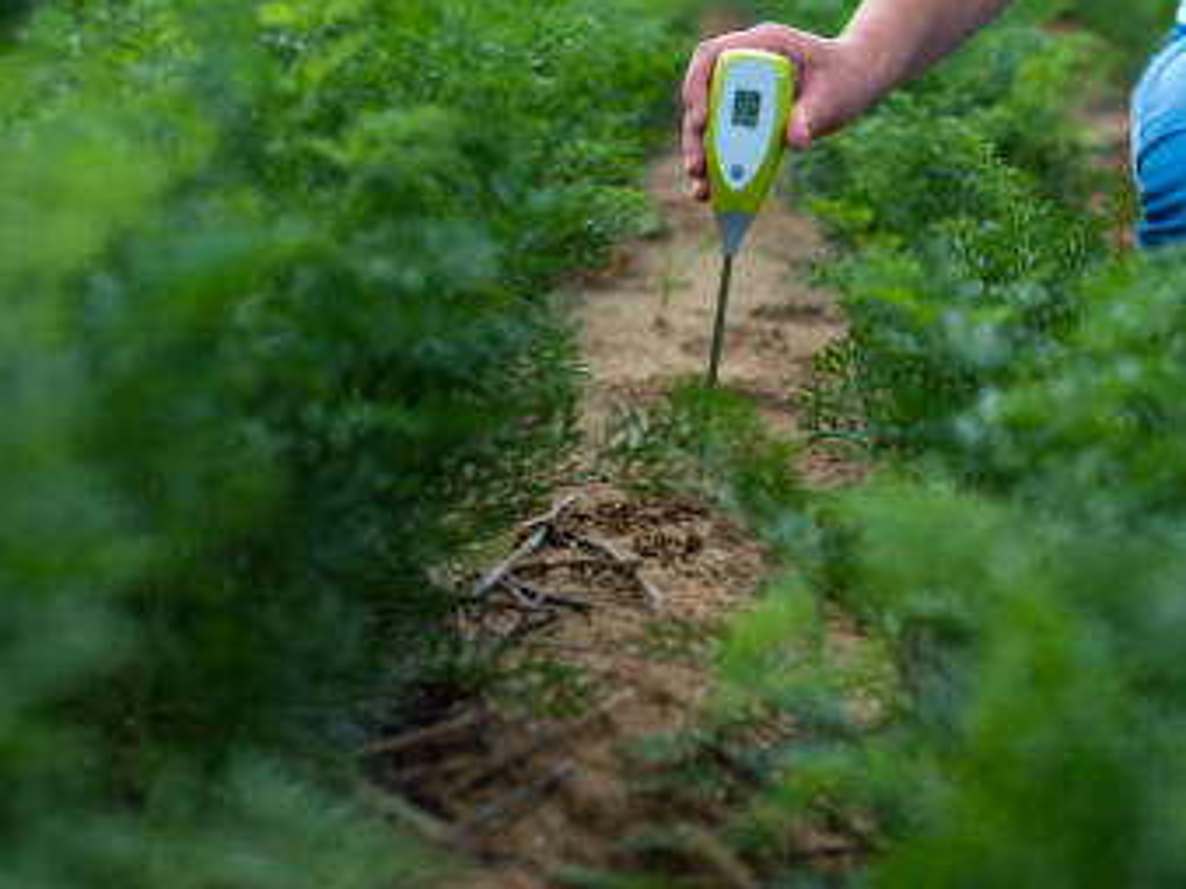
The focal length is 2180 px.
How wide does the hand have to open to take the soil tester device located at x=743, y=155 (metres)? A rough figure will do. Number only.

0.05

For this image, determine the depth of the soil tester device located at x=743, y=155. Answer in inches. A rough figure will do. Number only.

54

